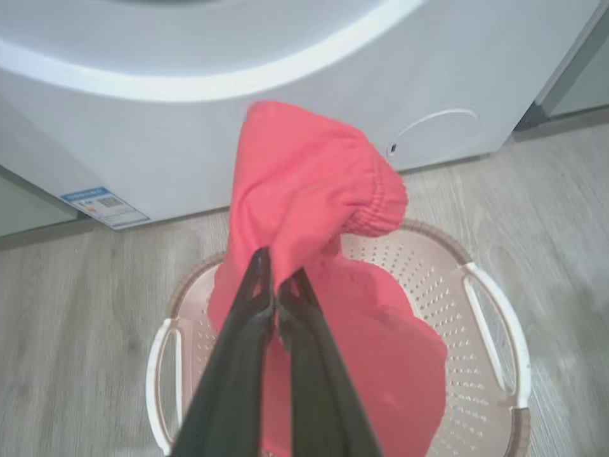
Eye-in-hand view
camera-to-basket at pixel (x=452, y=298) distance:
30.6cm
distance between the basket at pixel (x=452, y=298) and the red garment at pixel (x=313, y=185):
26.6cm
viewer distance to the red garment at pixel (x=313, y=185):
9.3cm
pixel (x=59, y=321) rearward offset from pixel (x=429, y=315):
10.9cm
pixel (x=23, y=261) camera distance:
53.6cm
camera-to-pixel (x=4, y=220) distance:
41.0cm
